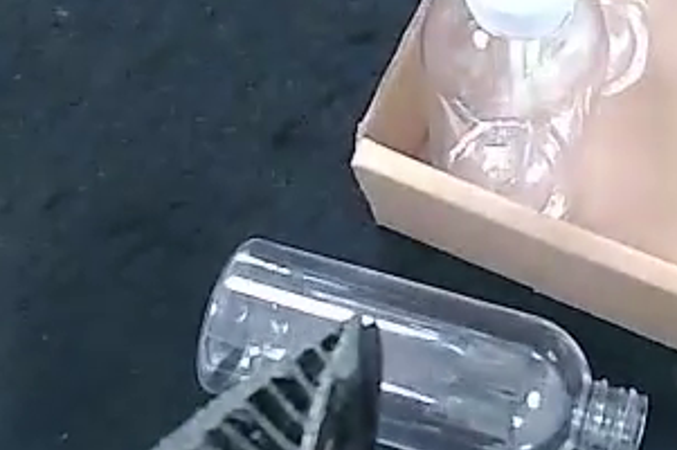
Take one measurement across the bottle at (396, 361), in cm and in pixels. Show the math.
Real size ≈ 11.4 cm
Opposite edges: (208, 306), (642, 434)
Apparent size = √((642 − 208)² + (434 − 306)²) = 452 px
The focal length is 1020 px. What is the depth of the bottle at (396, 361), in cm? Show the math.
Distance from the camera = focal length × real size / apparent size = 1020 × 11.4 / 452 = 25.7 cm
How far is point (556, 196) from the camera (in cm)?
27.3
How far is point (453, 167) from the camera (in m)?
0.255
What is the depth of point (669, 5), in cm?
31.6
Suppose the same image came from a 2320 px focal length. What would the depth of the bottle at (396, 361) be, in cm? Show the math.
Distance from the camera = focal length × real size / apparent size = 2320 × 11.4 / 452 = 58.5 cm
